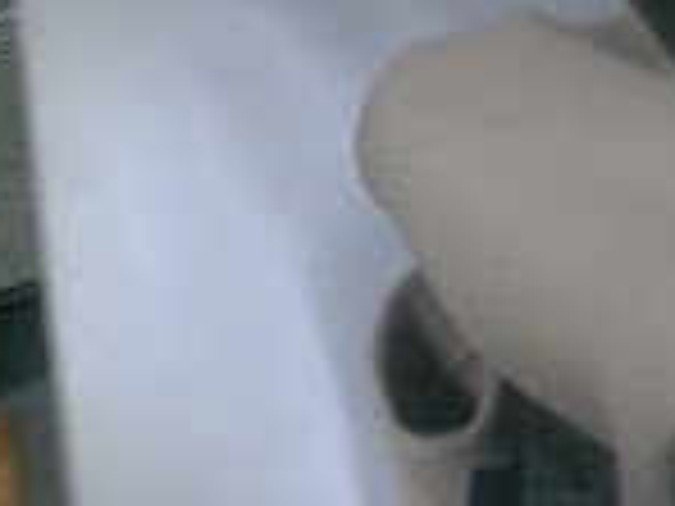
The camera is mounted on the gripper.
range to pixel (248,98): 15 cm
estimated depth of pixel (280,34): 16 cm
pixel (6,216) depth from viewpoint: 115 cm
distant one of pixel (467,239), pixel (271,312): pixel (271,312)
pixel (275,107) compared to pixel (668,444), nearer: pixel (668,444)
